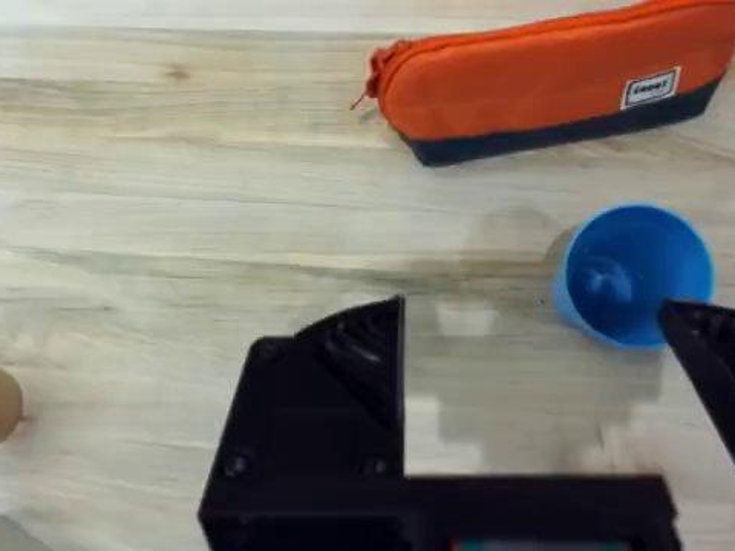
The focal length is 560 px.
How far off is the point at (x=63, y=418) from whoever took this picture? Roughly 0.432 m.
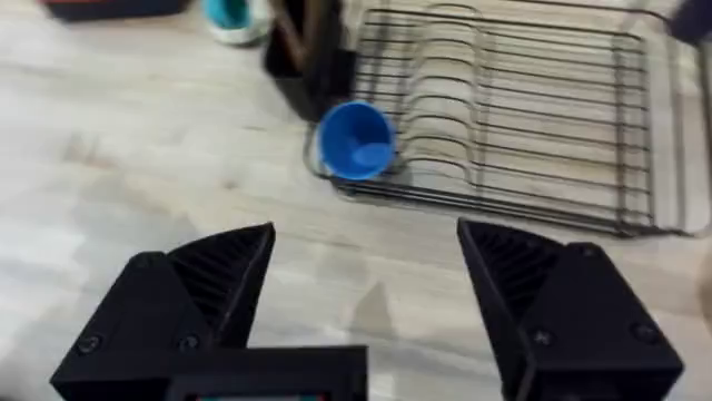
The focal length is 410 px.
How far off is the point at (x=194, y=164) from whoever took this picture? Roughly 0.528 m.
